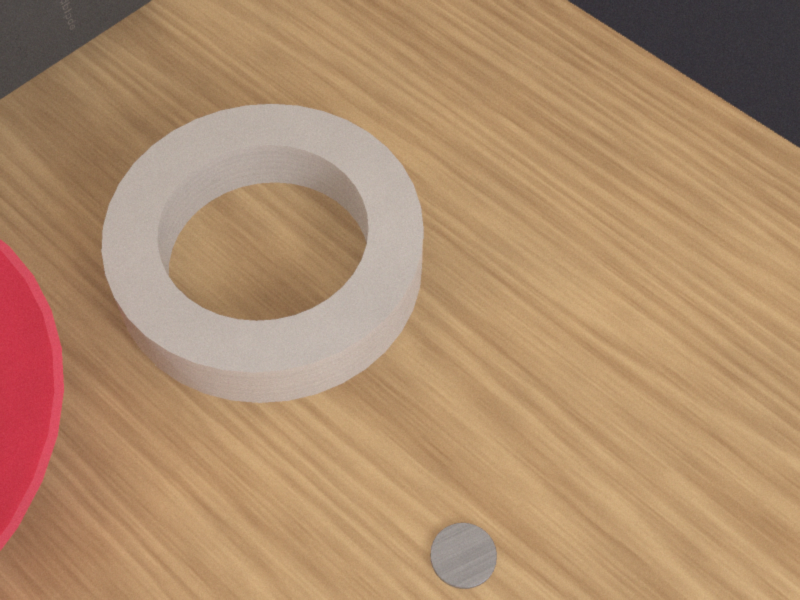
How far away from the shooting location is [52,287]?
432mm

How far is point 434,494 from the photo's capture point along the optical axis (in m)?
0.392

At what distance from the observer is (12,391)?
15.42 inches

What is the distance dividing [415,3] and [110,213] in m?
0.172

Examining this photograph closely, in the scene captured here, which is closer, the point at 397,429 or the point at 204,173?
the point at 397,429

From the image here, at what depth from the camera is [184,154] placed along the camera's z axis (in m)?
0.433

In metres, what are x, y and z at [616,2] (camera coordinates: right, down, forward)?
(0.124, -0.170, 0.661)

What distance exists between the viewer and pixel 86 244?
1.449 feet

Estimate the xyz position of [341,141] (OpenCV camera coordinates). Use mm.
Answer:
(-22, -60, 437)

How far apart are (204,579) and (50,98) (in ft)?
0.712

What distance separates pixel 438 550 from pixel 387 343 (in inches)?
3.06

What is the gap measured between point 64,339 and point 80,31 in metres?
0.143

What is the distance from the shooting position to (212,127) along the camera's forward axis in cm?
44.0

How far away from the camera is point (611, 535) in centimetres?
38.5

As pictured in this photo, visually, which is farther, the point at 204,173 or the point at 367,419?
the point at 204,173

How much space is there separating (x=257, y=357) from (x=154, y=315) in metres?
0.040

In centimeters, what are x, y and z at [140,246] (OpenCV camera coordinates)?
(-9.3, -1.9, 41.3)

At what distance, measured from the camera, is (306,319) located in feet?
1.306

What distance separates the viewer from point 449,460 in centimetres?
39.8

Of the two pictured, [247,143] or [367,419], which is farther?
[247,143]

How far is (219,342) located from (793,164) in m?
0.240
